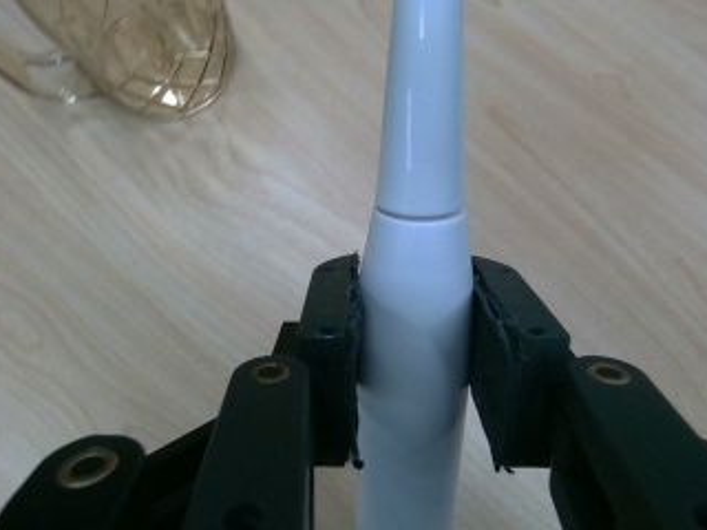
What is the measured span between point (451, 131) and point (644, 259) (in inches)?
7.45

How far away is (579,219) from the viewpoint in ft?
0.747

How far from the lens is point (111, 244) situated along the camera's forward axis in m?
0.224

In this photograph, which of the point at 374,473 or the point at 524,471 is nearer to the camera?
the point at 374,473

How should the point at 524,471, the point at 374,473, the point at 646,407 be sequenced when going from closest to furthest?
the point at 646,407
the point at 374,473
the point at 524,471

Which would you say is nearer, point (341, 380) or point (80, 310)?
point (341, 380)

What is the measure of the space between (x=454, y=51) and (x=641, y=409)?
0.061 m

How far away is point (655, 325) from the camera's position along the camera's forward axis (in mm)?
217

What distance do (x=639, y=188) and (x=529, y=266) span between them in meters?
0.071

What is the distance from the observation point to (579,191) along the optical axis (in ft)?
0.758

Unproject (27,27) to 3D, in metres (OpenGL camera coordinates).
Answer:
(-0.162, 0.118, -0.243)

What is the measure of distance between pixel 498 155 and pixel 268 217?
116 millimetres

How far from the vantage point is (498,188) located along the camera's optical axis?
0.757 feet

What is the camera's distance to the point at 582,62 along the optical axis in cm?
24.6

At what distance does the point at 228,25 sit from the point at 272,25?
2.9cm

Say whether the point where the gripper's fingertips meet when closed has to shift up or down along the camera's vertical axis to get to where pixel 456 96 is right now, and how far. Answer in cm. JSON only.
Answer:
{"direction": "up", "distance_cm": 3.7}

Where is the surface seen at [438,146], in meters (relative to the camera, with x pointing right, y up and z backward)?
(0.014, 0.020, -0.081)

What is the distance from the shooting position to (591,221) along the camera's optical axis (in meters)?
0.228

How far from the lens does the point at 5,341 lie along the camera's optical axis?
8.42 inches

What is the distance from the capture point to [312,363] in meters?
0.076

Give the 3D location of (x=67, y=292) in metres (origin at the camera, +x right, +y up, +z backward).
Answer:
(-0.128, -0.012, -0.219)

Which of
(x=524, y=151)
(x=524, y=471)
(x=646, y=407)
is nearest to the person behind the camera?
(x=646, y=407)

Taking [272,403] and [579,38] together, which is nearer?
[272,403]

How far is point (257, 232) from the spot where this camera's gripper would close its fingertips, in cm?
12.9

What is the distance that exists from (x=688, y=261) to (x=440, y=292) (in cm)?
20.0

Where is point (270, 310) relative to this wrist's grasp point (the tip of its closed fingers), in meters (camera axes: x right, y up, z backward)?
(-0.050, -0.012, -0.106)

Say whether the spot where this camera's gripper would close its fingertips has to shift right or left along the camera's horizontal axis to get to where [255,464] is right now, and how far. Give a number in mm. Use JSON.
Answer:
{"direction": "left", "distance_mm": 24}
